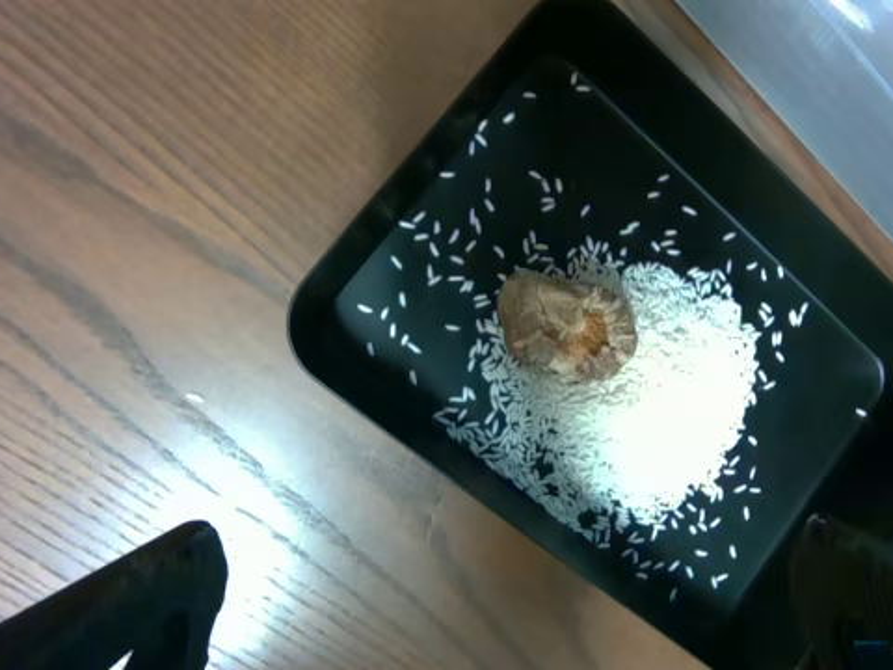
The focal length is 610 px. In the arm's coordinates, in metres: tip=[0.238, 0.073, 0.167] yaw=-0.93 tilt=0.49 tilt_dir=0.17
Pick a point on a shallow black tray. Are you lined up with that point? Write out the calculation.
Shallow black tray: pixel (624, 131)
Going straight down, the gripper lands at: (413, 403)
Error right in the picture ≈ 0.095 m
Error up in the picture ≈ 0.125 m
Picture right, in the arm's axes = (cos(yaw), sin(yaw)) = (cos(-0.93), sin(-0.93)) = (0.598, -0.802)
Picture up, in the arm's axes = (-sin(yaw), cos(yaw)) = (0.802, 0.598)
Move = error right × picture right + error up × picture up = 0.095 × (0.598, -0.802) + 0.125 × (0.802, 0.598) = (0.157, -0.001) m
Target = tip + move = (0.238, 0.073) + (0.157, -0.001) = (0.395, 0.072) m
Distance to move = √(0.157² + (-0.001)²) = 0.157 m
Lined up (within 0.02 m)? 0.157 ≥ 0.02, so no
